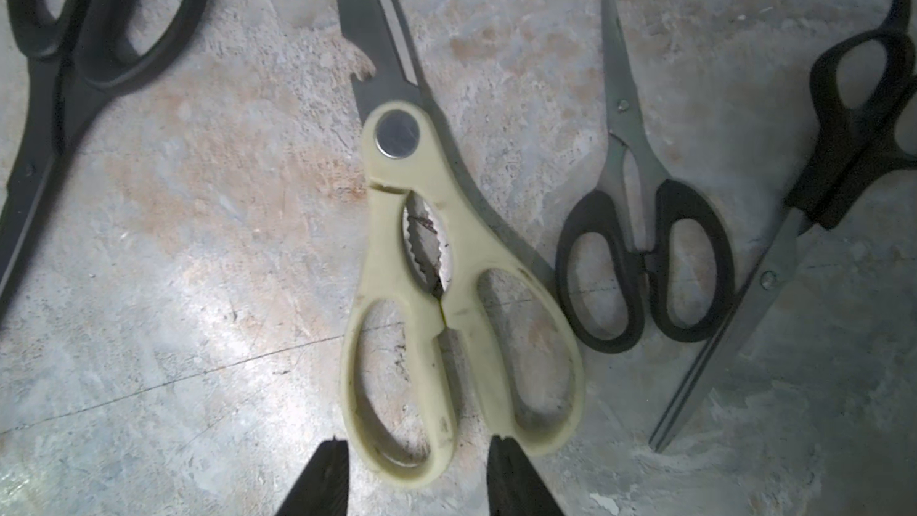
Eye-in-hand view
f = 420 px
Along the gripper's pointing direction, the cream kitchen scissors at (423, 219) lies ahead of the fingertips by 7.2 centimeters.
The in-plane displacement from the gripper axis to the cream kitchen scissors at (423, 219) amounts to 0.4 centimeters right and 2.3 centimeters up.
